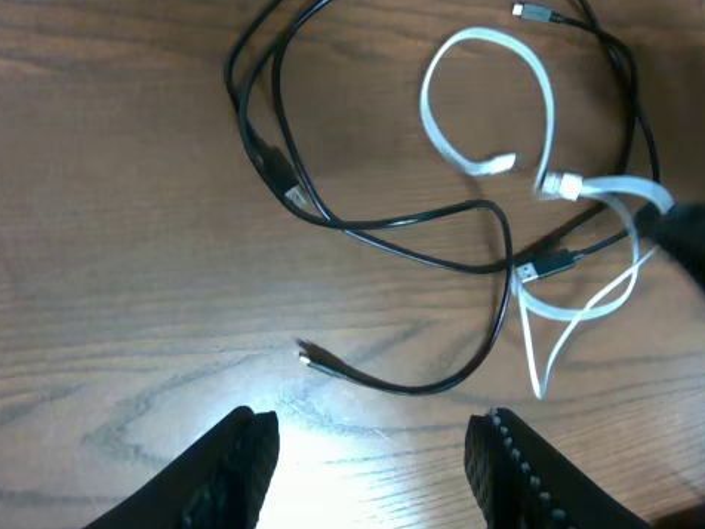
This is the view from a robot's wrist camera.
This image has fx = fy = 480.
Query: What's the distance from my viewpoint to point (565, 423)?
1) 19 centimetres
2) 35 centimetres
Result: 2) 35 centimetres
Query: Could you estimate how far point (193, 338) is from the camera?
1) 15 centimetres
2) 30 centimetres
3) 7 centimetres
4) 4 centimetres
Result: 2) 30 centimetres
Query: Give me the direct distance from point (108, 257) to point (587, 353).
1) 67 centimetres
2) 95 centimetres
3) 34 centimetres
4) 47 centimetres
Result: 3) 34 centimetres
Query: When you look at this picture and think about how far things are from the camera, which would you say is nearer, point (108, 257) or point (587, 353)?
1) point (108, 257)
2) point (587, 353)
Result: 1) point (108, 257)
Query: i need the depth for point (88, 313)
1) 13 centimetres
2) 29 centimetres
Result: 2) 29 centimetres
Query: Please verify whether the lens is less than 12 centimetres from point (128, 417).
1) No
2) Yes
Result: 1) No
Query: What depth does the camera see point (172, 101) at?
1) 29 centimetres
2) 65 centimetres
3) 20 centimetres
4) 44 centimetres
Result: 1) 29 centimetres
